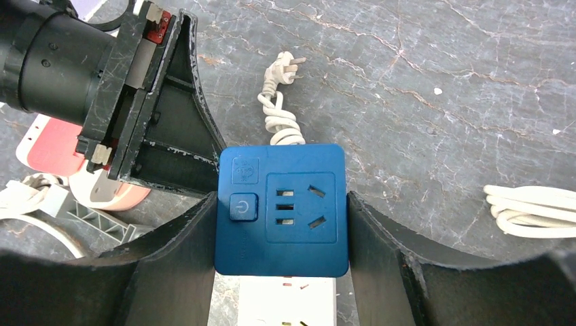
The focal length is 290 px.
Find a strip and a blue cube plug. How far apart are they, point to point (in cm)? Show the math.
Strip: pixel (285, 299), depth: about 23.4 cm
Blue cube plug: pixel (282, 207), depth: about 13.2 cm
Difference in the image plane: about 8.8 cm
Depth difference = 23.4 - 13.2 = 10.2 cm
Straight-line distance = sqrt(difference in the image plane^2 + depth difference^2) = sqrt(8.8^2 + 10.2^2) = 13.5 cm
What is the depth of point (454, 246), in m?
0.24
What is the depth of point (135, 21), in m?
0.15
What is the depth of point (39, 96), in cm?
14.8
